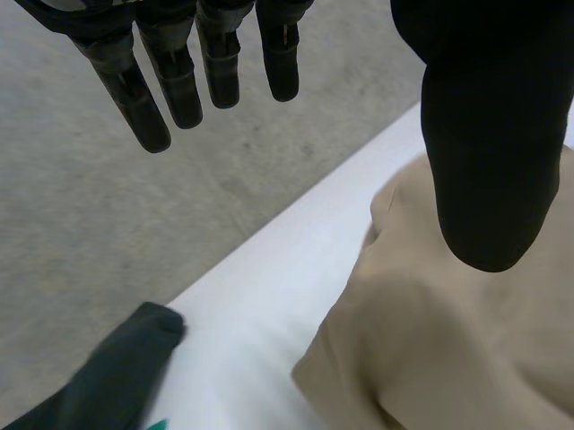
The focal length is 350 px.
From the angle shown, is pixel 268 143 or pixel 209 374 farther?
pixel 268 143

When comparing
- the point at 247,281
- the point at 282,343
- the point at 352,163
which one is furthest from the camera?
the point at 352,163

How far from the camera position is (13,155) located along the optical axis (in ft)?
1.68

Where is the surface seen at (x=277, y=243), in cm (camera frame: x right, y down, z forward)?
(-1.7, 4.2, 59.1)

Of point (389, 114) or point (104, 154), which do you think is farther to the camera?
point (389, 114)

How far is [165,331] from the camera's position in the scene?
455 mm

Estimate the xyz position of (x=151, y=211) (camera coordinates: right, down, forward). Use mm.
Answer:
(-237, -11, 610)

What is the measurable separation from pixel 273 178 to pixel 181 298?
293 mm

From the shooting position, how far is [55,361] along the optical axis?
557mm

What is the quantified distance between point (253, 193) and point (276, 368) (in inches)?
16.34

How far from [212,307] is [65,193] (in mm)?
294

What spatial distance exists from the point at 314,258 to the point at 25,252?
0.44 metres

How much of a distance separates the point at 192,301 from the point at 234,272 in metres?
0.08

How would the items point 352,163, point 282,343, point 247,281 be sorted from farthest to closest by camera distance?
1. point 352,163
2. point 247,281
3. point 282,343

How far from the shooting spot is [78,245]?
0.56 meters

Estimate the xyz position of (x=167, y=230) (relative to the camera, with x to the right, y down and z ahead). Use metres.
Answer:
(-0.214, 0.023, 0.625)

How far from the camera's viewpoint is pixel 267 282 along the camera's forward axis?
493 millimetres

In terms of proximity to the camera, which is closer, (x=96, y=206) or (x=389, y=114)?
(x=96, y=206)

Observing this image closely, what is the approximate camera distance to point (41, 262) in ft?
1.77

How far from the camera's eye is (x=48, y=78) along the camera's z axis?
52.6cm

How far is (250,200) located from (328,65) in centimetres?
34.6

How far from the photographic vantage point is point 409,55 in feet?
2.89

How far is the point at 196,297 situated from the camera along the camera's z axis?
0.57m
